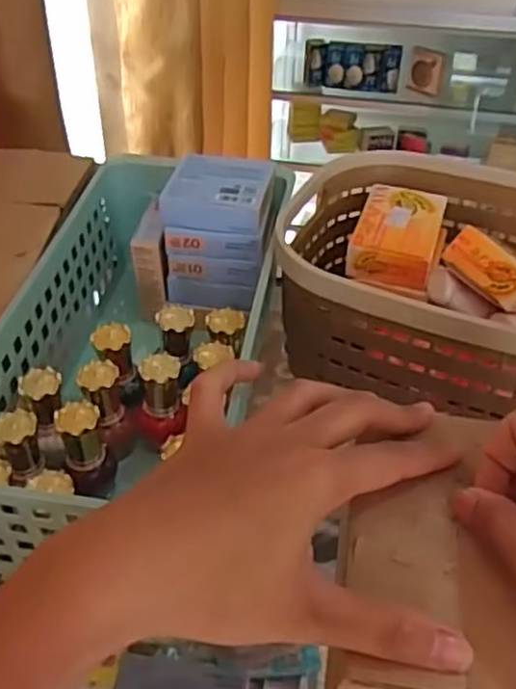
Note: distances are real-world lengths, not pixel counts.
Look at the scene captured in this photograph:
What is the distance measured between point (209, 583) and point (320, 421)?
0.276 ft

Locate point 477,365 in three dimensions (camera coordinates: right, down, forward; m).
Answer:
(0.112, 0.011, 0.372)

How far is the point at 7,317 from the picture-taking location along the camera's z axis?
1.225ft

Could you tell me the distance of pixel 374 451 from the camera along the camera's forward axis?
0.917ft

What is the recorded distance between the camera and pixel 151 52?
98.5 centimetres

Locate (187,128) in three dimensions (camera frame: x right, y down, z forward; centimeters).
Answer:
(-10.7, -32.6, 107.6)

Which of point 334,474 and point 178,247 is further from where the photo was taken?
point 178,247

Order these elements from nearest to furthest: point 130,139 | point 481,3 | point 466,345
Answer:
point 466,345, point 130,139, point 481,3

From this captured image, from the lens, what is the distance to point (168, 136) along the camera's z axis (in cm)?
107.6

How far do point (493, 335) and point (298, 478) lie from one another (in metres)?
0.15

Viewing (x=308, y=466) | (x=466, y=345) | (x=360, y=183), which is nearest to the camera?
(x=308, y=466)

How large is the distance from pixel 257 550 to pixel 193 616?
0.095ft

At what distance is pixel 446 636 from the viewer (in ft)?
0.80

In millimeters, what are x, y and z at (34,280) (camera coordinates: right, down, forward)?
(-127, -36, 401)

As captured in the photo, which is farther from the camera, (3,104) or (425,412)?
(3,104)

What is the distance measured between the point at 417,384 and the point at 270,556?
7.59 inches

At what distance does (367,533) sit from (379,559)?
0.038ft

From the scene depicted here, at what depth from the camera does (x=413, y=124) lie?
5.728 feet

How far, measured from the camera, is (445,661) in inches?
9.50

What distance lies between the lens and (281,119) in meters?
2.02

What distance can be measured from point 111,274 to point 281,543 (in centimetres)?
31.6

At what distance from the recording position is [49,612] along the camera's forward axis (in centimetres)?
21.9

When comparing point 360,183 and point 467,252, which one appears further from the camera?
point 360,183
